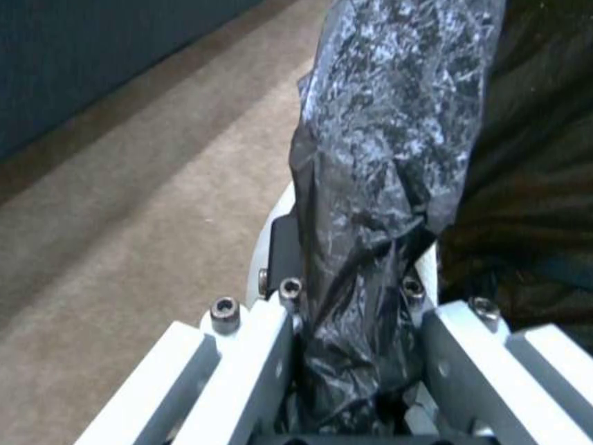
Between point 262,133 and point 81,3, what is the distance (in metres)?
0.362

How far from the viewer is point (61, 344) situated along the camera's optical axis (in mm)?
418

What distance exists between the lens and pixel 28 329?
0.417 meters

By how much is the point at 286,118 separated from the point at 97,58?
38.0 centimetres

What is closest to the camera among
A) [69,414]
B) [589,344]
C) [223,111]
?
[589,344]

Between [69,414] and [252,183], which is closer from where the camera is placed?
[69,414]

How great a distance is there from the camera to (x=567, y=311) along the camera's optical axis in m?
0.209

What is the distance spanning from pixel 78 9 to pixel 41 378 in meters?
0.317

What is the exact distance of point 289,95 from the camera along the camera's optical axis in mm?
697

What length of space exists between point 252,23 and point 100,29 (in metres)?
0.501

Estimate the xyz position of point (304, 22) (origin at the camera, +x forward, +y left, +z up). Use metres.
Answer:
(0.817, -0.019, 0.367)

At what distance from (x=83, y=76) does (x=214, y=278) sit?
25.3 centimetres

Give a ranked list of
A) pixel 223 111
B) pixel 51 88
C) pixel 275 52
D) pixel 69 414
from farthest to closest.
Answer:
pixel 275 52 → pixel 223 111 → pixel 69 414 → pixel 51 88

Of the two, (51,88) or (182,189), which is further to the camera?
(182,189)

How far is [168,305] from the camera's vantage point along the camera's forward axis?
18.29 inches

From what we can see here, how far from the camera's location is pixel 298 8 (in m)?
0.837

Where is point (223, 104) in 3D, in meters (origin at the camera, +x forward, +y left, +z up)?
(0.648, 0.142, 0.170)

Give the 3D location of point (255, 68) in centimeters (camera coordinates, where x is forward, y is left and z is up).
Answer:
(71.2, 8.8, 24.5)

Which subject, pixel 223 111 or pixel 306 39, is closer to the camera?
pixel 223 111

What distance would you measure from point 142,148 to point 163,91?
0.365 feet

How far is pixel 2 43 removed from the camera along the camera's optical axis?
0.265 m

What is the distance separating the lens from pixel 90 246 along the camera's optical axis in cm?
47.6

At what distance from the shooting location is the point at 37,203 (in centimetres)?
48.5
